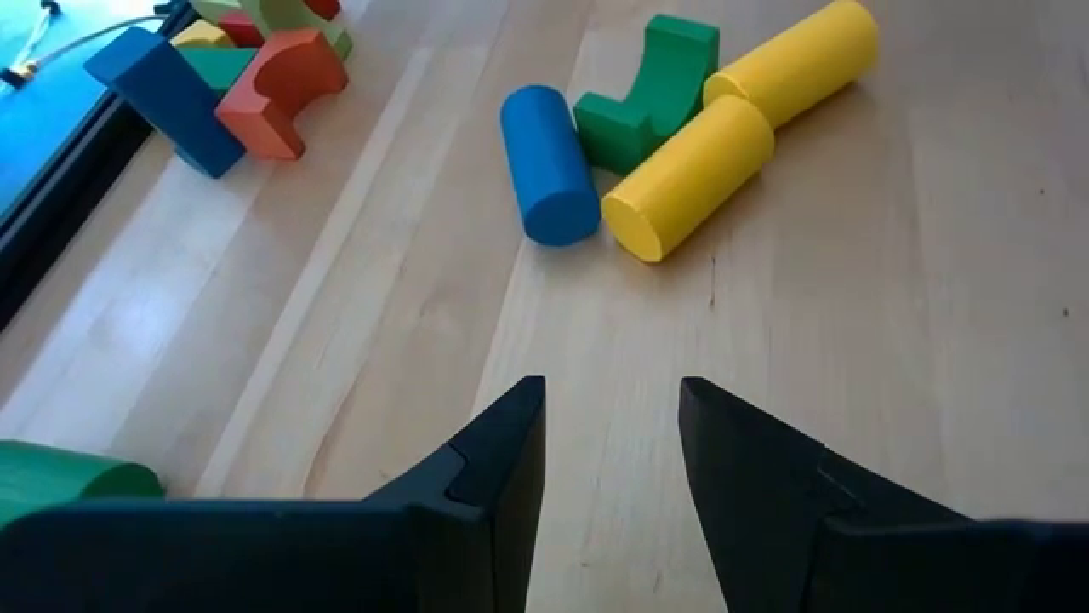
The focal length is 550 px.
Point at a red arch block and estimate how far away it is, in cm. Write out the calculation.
Position in the image: (296, 74)
Edge pixels: (246, 147), (326, 41)
Size in the image = √((326 − 246)² + (147 − 41)²) = 133 px
Actual size ≈ 6.6 cm
Distance = focal length × actual size / size in the image = 550 × 6.6 / 133 = 27.3 cm
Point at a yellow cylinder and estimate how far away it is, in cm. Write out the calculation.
Position in the image: (819, 57)
Edge pixels: (775, 38), (814, 104)
Size in the image = √((814 − 775)² + (104 − 38)²) = 77 px
Actual size ≈ 2.8 cm
Distance = focal length × actual size / size in the image = 550 × 2.8 / 77 = 20.0 cm
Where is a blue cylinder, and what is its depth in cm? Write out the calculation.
Position in the image: (550, 169)
Edge pixels: (510, 174), (583, 156)
Size in the image = √((583 − 510)² + (174 − 156)²) = 75 px
Actual size ≈ 2.8 cm
Distance = focal length × actual size / size in the image = 550 × 2.8 / 75 = 20.5 cm
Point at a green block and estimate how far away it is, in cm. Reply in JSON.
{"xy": [625, 128], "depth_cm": 20.2}
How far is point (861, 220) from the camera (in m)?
0.191
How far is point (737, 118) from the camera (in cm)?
18.9
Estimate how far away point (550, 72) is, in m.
0.264
